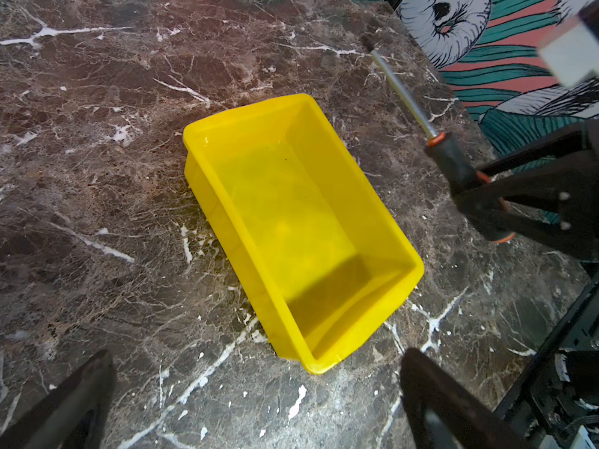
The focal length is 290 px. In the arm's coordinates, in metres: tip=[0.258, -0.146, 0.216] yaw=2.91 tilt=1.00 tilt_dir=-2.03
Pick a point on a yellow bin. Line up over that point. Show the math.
Yellow bin: at (325, 260)
Spot straight below the gripper: (179, 368)
Gap right in the picture ~ 0.161 m
Gap up in the picture ~ 0.108 m
Picture right, in the arm's axes = (cos(yaw), sin(yaw)) = (cos(2.91), sin(2.91)) = (-0.973, 0.230)
Picture up, in the arm's axes = (-sin(yaw), cos(yaw)) = (-0.230, -0.973)
Move = gap right * picture right + gap up * picture up = 0.161 * (-0.973, 0.230) + 0.108 * (-0.230, -0.973) = (-0.181, -0.068) m
Goal = tip + move = (0.258, -0.146) + (-0.181, -0.068) = (0.077, -0.214) m
Length of the move = sqrt((-0.181)**2 + (-0.068)**2) = 0.193 m
Already lined up (within 0.02 m)? 0.193 >= 0.02, so no
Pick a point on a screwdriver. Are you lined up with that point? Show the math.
Screwdriver: at (468, 177)
Spot straight below the gripper: (179, 368)
Gap right in the picture ~ 0.186 m
Gap up in the picture ~ 0.122 m
Picture right, in the arm's axes = (cos(yaw), sin(yaw)) = (cos(2.91), sin(2.91)) = (-0.973, 0.230)
Picture up, in the arm's axes = (-sin(yaw), cos(yaw)) = (-0.230, -0.973)
Move = gap right * picture right + gap up * picture up = 0.186 * (-0.973, 0.230) + 0.122 * (-0.230, -0.973) = (-0.209, -0.076) m
Goal = tip + move = (0.258, -0.146) + (-0.209, -0.076) = (0.049, -0.222) m
Length of the move = sqrt((-0.209)**2 + (-0.076)**2) = 0.222 m
Lined up (within 0.02 m)? 0.222 >= 0.02, so no
